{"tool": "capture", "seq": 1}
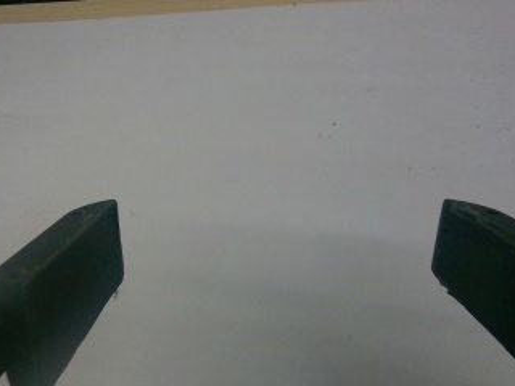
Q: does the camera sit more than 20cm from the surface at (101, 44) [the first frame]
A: yes
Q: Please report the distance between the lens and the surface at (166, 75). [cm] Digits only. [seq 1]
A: 27.2
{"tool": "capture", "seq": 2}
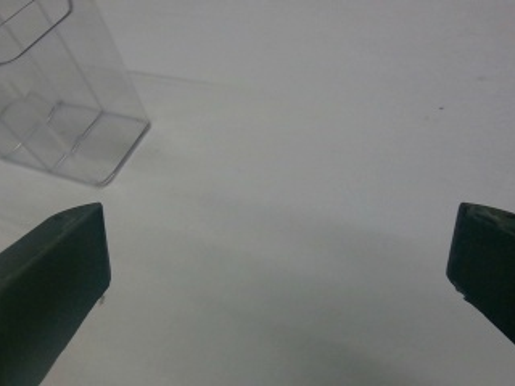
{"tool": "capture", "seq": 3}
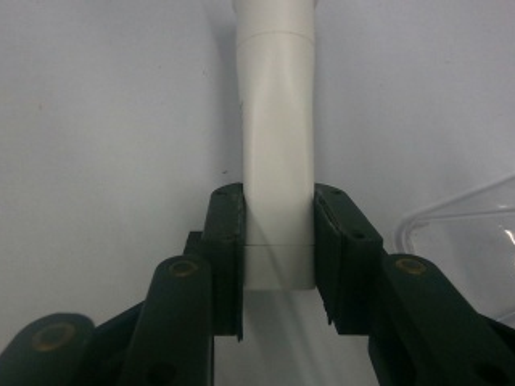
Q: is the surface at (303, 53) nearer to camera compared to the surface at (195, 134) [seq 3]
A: yes
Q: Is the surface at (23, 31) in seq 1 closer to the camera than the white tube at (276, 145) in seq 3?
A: no
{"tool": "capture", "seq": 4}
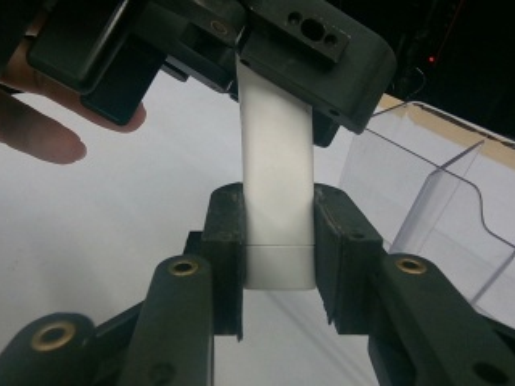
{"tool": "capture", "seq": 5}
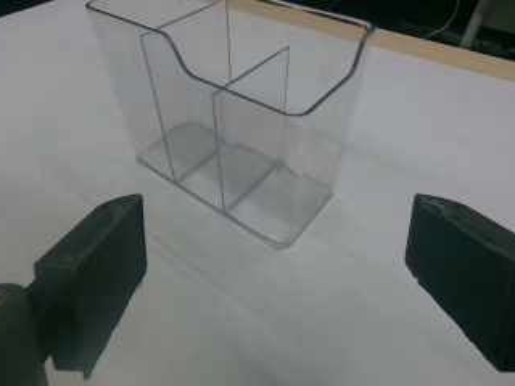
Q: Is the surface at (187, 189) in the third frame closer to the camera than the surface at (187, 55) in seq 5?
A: yes
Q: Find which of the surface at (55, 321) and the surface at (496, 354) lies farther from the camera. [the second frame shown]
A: surface at (496, 354)
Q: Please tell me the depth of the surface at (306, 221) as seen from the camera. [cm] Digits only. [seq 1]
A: 17.5
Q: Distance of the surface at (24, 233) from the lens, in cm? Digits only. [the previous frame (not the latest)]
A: 21.9
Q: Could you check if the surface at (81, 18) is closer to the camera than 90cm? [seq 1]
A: yes
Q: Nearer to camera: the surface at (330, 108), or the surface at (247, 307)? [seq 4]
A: surface at (330, 108)
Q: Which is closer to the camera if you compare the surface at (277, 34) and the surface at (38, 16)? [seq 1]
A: surface at (277, 34)
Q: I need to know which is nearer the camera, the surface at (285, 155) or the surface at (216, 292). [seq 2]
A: surface at (216, 292)
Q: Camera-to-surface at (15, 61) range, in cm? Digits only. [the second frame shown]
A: 13.6
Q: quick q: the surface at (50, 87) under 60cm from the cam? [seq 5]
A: yes
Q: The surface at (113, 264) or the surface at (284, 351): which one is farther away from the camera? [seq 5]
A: surface at (284, 351)
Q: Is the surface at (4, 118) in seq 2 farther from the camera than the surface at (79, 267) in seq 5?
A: yes
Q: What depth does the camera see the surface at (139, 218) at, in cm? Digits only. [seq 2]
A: 19.3
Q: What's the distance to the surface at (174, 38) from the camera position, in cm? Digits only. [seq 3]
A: 11.2
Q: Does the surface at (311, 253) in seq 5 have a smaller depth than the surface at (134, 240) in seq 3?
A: no
